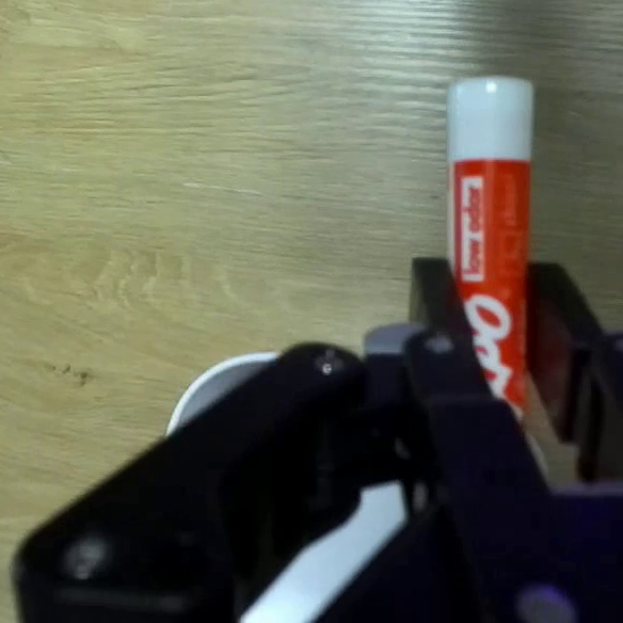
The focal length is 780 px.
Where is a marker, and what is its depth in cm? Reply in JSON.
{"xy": [492, 207], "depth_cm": 16.5}
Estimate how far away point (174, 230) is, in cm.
42.3
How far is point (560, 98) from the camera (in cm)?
38.9
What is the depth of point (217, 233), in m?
0.419
